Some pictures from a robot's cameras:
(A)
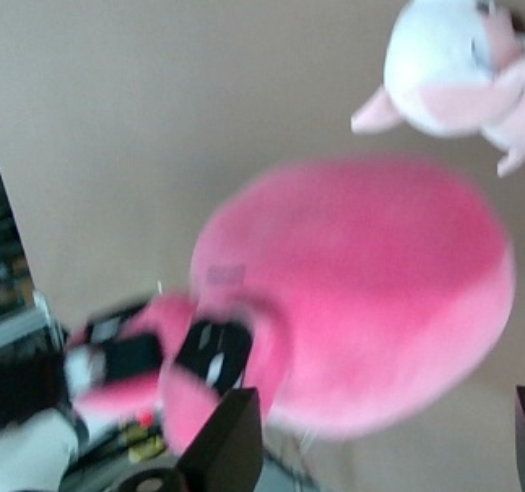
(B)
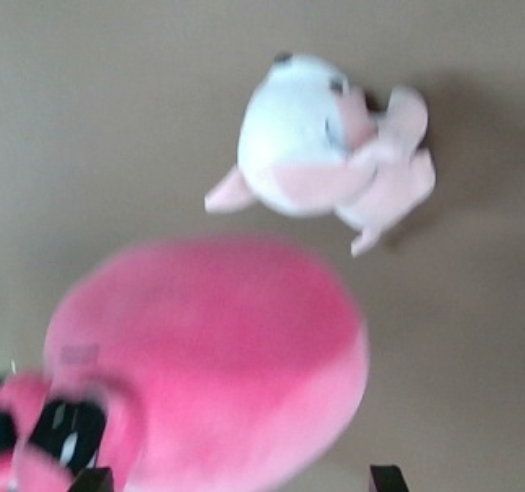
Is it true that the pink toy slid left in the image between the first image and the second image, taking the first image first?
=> yes
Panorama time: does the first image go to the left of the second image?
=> yes
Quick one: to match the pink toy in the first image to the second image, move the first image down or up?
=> down
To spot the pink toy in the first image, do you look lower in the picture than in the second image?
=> no
